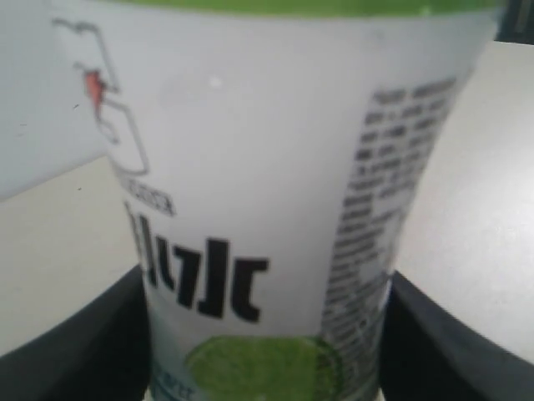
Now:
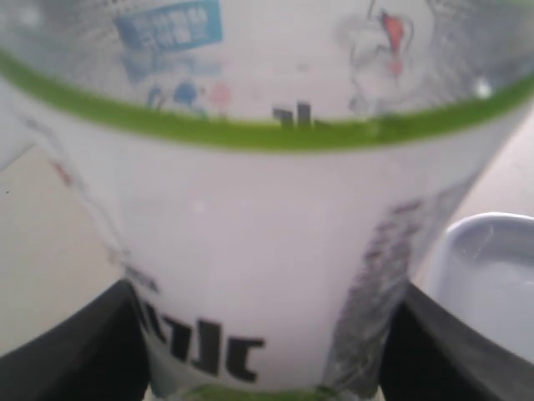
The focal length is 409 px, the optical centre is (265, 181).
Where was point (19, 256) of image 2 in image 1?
[77, 260]
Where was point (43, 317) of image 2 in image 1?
hidden
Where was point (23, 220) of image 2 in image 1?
[92, 222]
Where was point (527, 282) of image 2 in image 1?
out of view
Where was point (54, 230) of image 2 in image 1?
[120, 242]
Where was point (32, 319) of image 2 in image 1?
hidden
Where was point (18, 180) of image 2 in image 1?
[98, 180]
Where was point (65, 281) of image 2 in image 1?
hidden
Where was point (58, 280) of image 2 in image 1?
hidden
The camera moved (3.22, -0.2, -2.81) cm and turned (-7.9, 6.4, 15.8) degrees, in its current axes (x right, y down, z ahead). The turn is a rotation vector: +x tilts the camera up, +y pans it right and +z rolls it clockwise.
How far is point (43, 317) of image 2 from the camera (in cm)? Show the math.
Same point in image 1: hidden, so can't triangulate
Depth ≈ 22.1 cm
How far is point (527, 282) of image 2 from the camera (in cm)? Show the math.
Same point in image 1: out of view, so can't triangulate
Depth ≈ 17.3 cm
